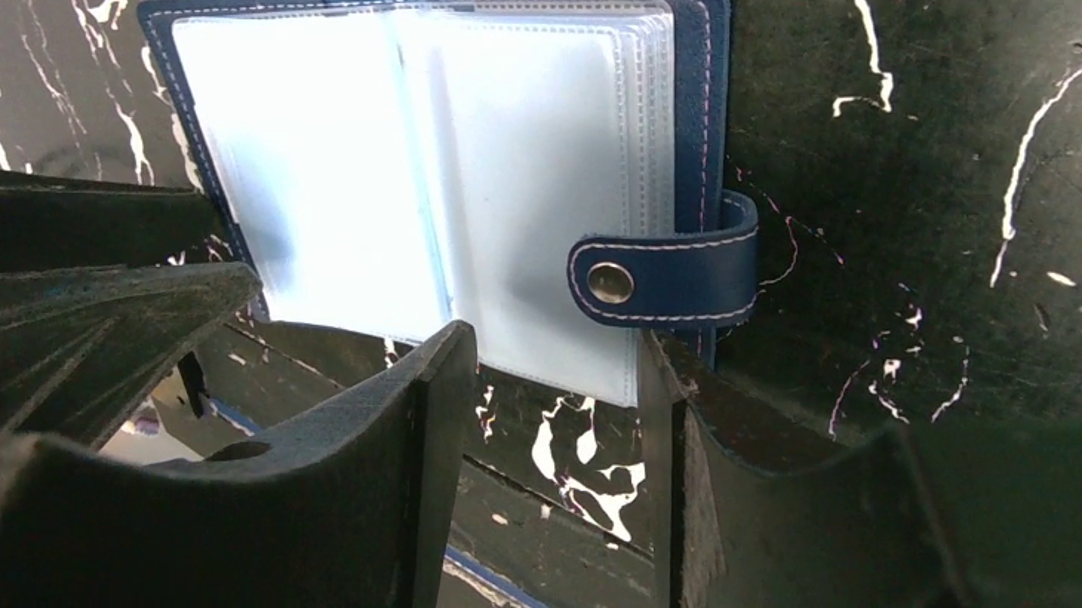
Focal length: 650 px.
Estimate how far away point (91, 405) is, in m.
0.164
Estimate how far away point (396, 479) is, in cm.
8.5
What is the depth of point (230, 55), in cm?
16.7
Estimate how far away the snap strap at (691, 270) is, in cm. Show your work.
True size ≈ 3.7 cm
Endpoints: (582, 308), (756, 249)
Apparent size = √((756 - 582)² + (308 - 249)²) = 184 px
Depth = focal length × true size / apparent size = 650 × 3.7 / 184 = 13.1 cm
